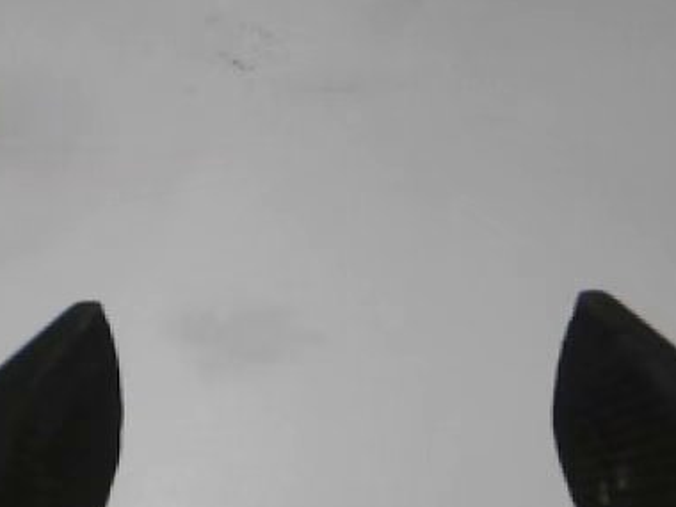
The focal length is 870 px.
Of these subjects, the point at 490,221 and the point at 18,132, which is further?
the point at 18,132

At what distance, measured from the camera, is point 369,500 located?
324mm

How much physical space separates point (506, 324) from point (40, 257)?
20.4 centimetres

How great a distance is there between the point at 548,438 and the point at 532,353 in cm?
3.6

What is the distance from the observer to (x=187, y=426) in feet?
1.121

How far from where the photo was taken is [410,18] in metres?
0.474

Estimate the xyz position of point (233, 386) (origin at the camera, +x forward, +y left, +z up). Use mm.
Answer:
(351, 41, -52)

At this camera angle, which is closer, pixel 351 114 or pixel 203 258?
pixel 203 258

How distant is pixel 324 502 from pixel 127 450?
0.253 feet

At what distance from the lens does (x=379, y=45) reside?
0.463 m

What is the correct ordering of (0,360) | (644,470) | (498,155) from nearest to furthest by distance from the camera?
(644,470), (0,360), (498,155)

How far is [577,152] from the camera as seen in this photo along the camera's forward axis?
0.415 metres

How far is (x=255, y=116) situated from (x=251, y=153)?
2.5 cm

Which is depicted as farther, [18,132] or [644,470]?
[18,132]

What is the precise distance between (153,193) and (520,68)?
7.81 inches

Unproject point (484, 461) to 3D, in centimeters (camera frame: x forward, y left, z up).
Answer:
(33.0, -5.4, -7.7)

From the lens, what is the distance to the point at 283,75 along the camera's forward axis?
0.451 m

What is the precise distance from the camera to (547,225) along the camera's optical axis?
391 millimetres

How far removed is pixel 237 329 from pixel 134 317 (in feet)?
0.145

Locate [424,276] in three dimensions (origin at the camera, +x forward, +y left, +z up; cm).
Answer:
(37.7, -3.7, -1.0)

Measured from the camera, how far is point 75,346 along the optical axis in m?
0.103

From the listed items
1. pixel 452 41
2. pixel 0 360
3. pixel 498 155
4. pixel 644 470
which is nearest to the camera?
pixel 644 470

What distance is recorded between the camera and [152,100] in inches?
17.45
